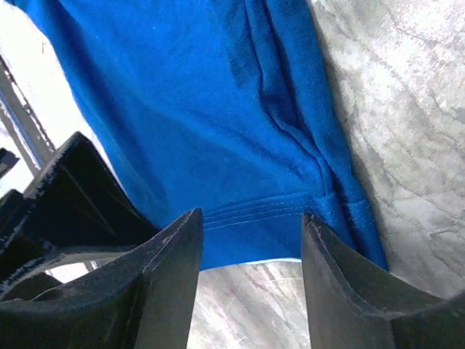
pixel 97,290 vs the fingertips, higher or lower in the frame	lower
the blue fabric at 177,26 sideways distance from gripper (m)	left 0.03
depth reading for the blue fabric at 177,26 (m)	0.16
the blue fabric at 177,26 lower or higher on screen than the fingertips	higher
